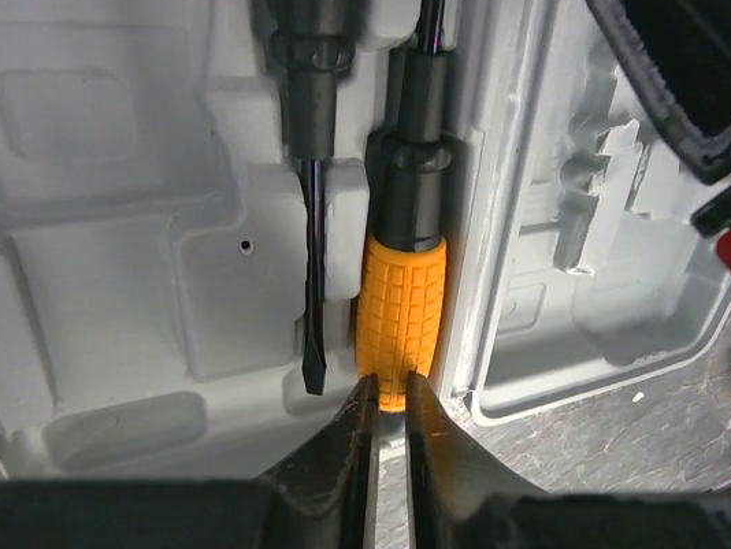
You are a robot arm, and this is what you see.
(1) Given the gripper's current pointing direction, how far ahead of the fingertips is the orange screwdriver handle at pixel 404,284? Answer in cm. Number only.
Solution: 0.8
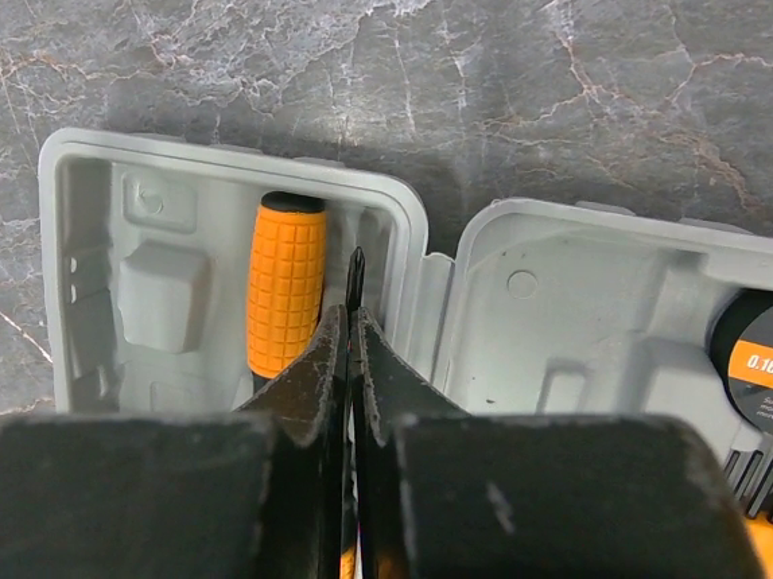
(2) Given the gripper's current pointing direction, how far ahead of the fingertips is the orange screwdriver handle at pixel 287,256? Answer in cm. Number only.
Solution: 1.5
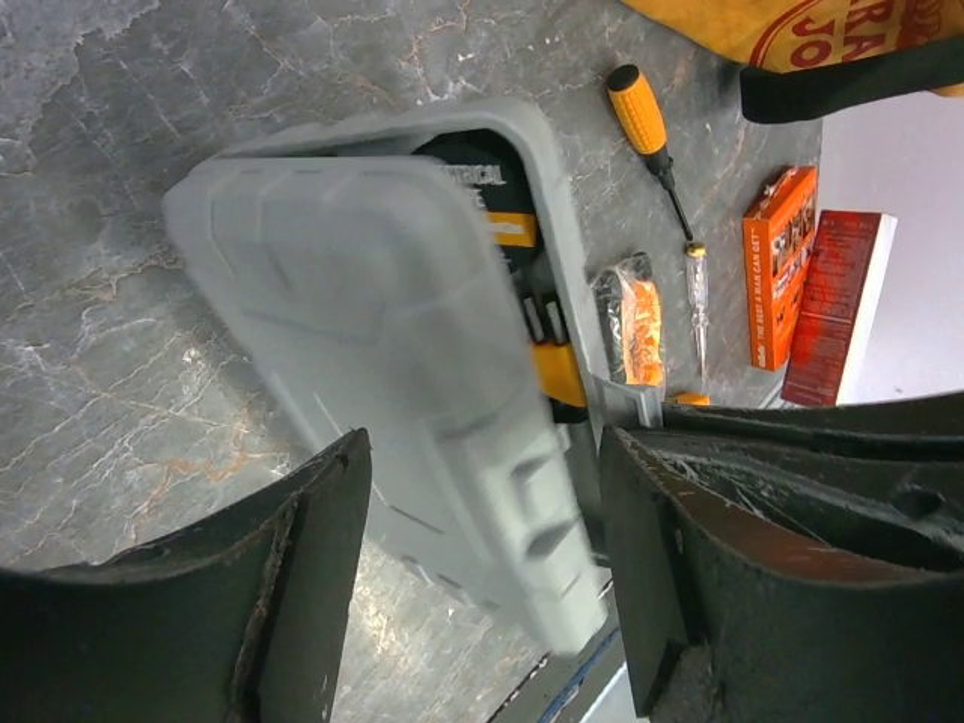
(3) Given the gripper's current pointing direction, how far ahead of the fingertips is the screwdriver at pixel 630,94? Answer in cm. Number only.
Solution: 24.6
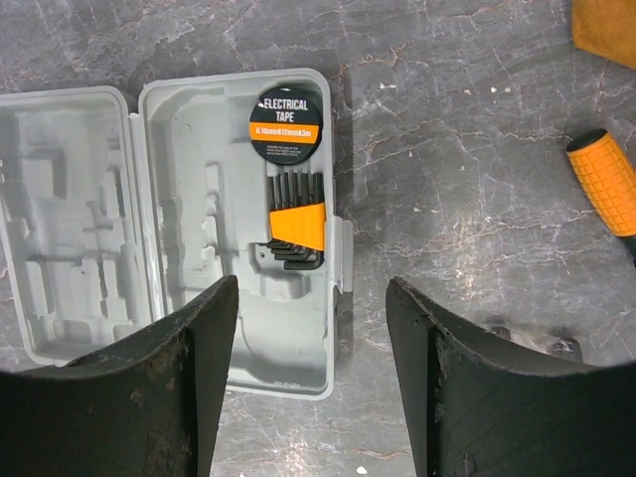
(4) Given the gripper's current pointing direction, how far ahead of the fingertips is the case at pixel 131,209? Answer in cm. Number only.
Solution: 10.3
